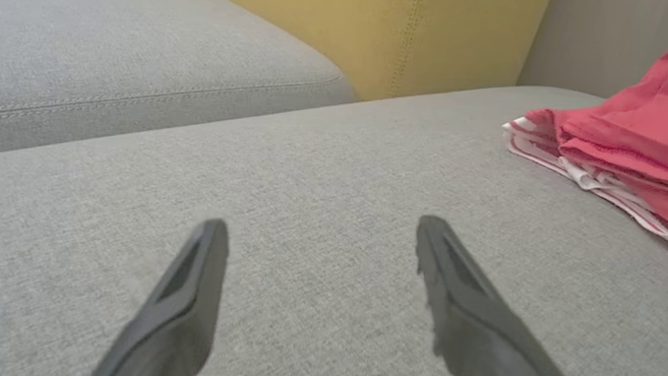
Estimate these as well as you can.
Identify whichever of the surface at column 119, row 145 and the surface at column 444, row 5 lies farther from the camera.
the surface at column 444, row 5
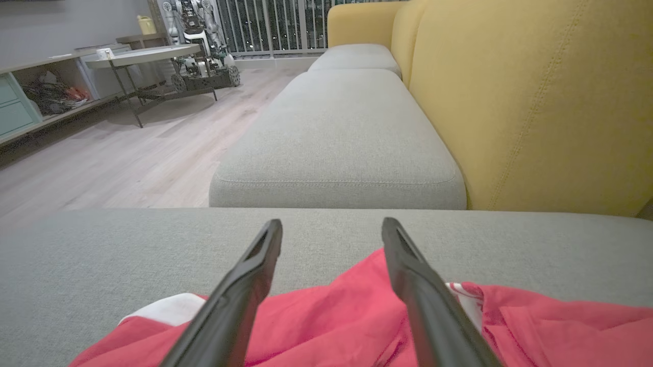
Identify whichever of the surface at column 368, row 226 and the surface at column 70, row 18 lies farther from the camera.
the surface at column 70, row 18
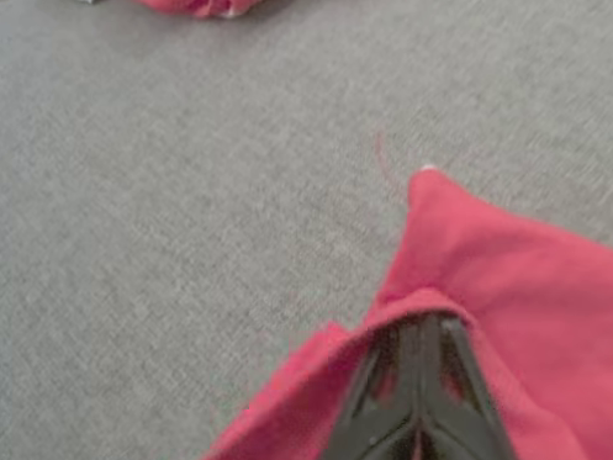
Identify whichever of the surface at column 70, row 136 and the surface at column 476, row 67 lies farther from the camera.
the surface at column 70, row 136
